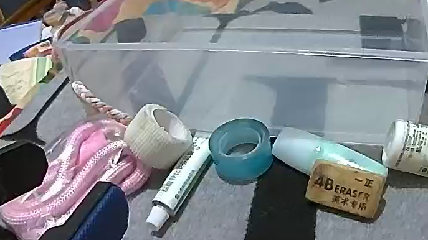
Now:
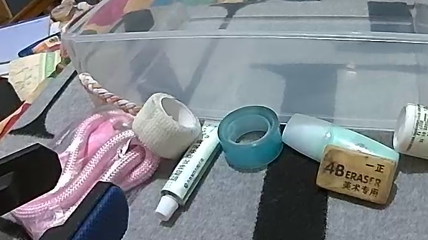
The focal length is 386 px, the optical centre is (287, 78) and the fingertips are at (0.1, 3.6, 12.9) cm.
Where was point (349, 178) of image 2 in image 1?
[338, 192]
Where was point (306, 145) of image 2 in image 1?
[296, 159]
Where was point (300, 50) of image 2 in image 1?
[292, 63]
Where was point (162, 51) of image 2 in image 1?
[154, 62]
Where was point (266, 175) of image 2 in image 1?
[257, 187]
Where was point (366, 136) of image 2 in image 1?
[355, 151]
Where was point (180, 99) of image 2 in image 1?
[172, 110]
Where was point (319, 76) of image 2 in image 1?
[310, 90]
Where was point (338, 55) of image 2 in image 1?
[329, 69]
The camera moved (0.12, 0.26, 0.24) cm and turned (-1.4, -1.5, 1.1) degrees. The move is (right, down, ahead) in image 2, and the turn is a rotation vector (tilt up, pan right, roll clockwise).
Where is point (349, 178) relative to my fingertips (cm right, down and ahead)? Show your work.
Same point in image 1: (338, 192)
Lens distortion: small
With the camera's turn undone = (338, 192) rotated by (1.4, 1.5, -1.1) degrees = (350, 181)
Shift in y = 181 - 178 = 3 px, too small to triangulate
Estimated depth ≈ 19.6 cm
Right of the camera = (x - centre x) × depth / focal length = (349 - 287) × 19.6 / 386 = 3.1 cm
Down from the camera = (y - centre y) × depth / focal length = (178 - 78) × 19.6 / 386 = 5.1 cm
Offset = (right, down, depth) - fingertips = (3.1, 5.1, 19.6) - (0.1, 3.6, 12.9) = (3.0, 1.5, 6.7) cm
Is that point where the fingertips would close? no
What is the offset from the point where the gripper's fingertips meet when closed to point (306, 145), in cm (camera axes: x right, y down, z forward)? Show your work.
Same point in image 1: (296, 159)
Lens distortion: small
With the camera's turn undone = (296, 159) rotated by (1.4, 1.5, -1.1) degrees = (308, 149)
Shift in y = 149 - 145 = 4 px, too small to triangulate
Estimated depth ≈ 22.4 cm
Right of the camera = (x - centre x) × depth / focal length = (306 - 287) × 22.4 / 386 = 1.1 cm
Down from the camera = (y - centre y) × depth / focal length = (145 - 78) × 22.4 / 386 = 3.9 cm
Offset = (right, down, depth) - fingertips = (1.1, 3.9, 22.4) - (0.1, 3.6, 12.9) = (1.0, 0.3, 9.5) cm
Is that point where the fingertips would close? no
